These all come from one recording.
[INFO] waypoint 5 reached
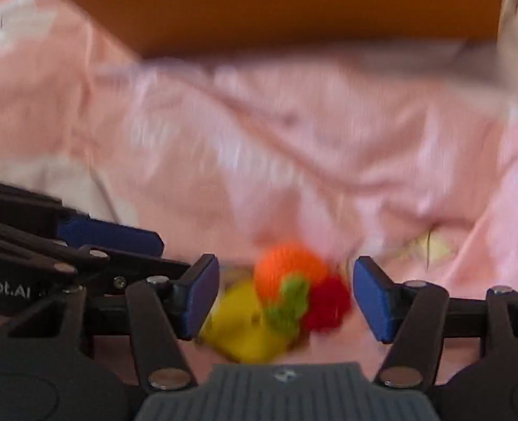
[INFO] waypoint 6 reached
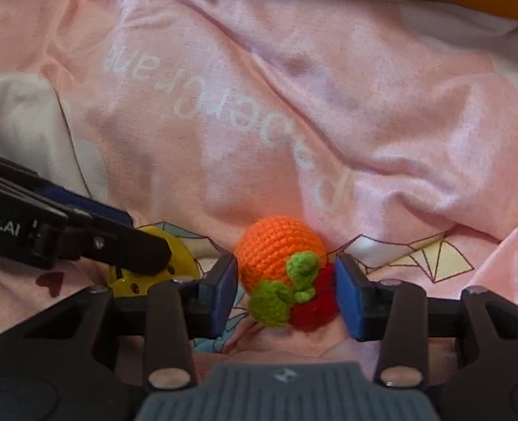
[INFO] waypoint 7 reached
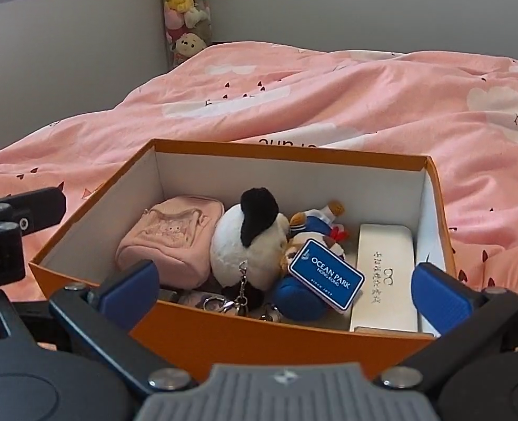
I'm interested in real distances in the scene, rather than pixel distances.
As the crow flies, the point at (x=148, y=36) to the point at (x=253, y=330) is 2.08 m.
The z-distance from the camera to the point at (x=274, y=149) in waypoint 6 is 0.18 m.
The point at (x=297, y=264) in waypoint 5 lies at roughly 0.20 m from the camera.
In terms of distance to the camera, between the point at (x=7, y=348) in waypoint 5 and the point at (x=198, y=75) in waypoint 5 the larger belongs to the point at (x=198, y=75) in waypoint 5.
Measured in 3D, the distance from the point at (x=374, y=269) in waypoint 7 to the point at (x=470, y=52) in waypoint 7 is 1.82 m.
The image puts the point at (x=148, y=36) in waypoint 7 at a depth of 1.94 m.
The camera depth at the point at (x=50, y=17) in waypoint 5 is 0.36 m.
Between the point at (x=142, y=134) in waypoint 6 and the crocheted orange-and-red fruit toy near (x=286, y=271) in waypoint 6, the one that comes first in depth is the crocheted orange-and-red fruit toy near (x=286, y=271) in waypoint 6.
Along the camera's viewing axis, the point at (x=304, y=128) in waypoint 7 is 0.56 m out.
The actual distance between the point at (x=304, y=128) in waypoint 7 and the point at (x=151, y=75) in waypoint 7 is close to 1.76 m.
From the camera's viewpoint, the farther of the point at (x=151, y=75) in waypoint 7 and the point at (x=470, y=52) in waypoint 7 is the point at (x=151, y=75) in waypoint 7.
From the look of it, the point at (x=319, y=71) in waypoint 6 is 0.18 m from the camera.
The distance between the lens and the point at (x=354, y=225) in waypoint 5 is 0.22 m.
